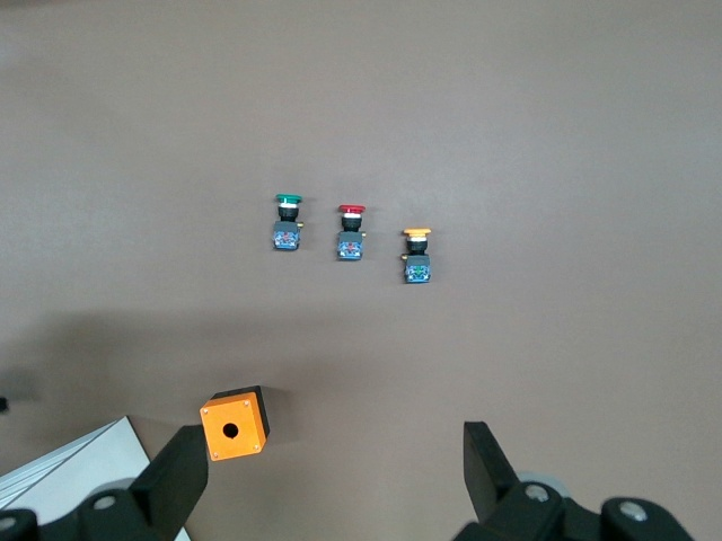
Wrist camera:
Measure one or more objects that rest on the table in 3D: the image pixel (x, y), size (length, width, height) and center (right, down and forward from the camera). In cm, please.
- small blue black figurine: [287, 230], [7.6, 3.8, 2.9], [-10.2, -6.9, 63.1] cm
- small blue black figurine: [417, 267], [7.3, 3.8, 2.9], [7.9, -2.3, 63.3] cm

